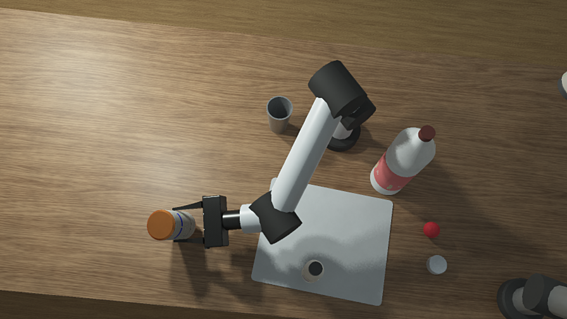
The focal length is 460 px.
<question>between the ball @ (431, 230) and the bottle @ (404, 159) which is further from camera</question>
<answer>The ball is deeper.</answer>
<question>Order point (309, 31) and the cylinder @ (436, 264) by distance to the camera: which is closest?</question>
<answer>Closer: the cylinder @ (436, 264)</answer>
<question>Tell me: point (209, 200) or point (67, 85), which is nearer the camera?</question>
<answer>Going with point (209, 200).</answer>
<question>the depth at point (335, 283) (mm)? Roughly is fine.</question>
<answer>I'd estimate 1106 mm.</answer>
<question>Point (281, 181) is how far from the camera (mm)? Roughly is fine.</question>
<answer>It's about 966 mm away.</answer>
